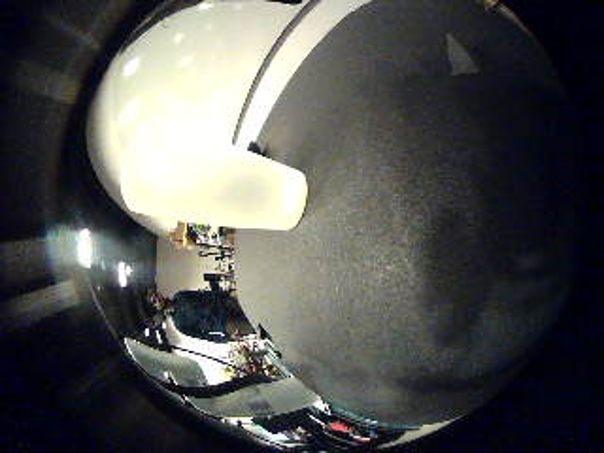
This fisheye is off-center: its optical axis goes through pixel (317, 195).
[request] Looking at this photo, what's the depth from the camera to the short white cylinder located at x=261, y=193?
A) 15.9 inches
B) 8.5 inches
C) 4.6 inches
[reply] C
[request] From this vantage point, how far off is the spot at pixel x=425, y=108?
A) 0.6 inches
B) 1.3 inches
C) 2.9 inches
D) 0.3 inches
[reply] C
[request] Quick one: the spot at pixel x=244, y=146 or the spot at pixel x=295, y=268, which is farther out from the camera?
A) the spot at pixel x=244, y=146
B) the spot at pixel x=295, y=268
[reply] A
